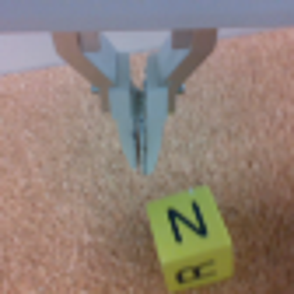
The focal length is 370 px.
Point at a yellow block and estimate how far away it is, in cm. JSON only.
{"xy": [194, 243], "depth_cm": 16.9}
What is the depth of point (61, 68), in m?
0.346
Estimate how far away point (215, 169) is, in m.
0.238
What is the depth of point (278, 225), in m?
0.205
